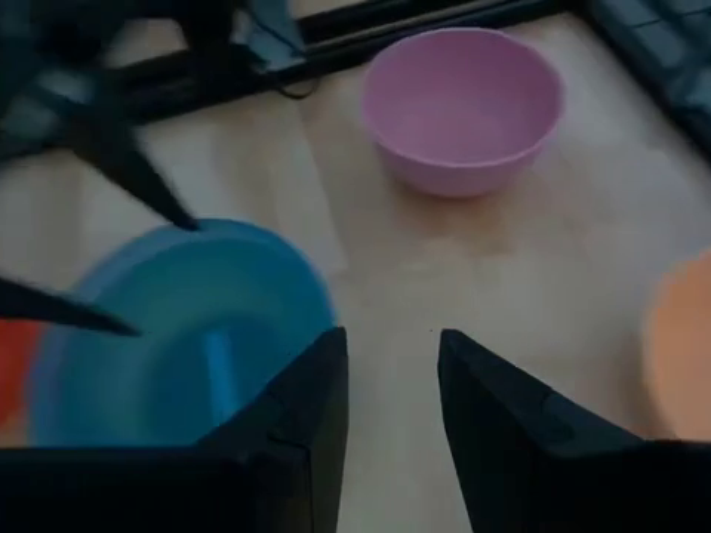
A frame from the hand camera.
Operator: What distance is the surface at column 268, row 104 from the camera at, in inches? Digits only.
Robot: 18.8
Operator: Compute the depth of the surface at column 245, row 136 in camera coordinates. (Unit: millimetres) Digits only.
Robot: 458
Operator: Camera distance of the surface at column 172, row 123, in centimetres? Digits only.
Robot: 47.7
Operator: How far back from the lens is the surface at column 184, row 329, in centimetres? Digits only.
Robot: 31.9
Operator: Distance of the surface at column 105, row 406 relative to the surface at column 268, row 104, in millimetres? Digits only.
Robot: 319
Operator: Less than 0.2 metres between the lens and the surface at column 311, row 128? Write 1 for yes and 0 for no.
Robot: 0
